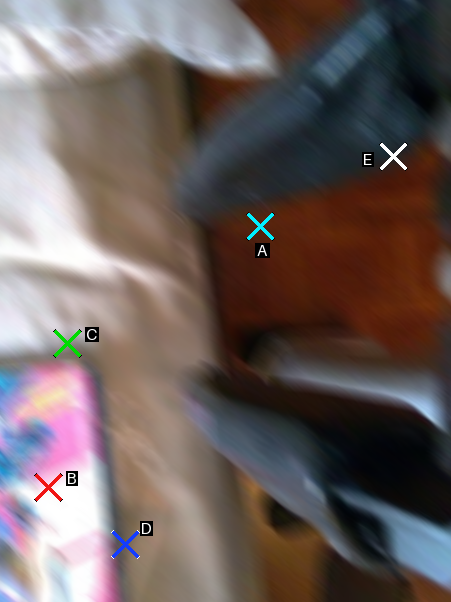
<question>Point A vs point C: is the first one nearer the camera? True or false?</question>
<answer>false</answer>
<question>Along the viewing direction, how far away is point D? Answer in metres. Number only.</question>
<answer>0.231</answer>
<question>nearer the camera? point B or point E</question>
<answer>point E</answer>
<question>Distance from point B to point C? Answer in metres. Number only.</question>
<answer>0.081</answer>
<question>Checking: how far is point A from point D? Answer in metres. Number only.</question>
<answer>0.582</answer>
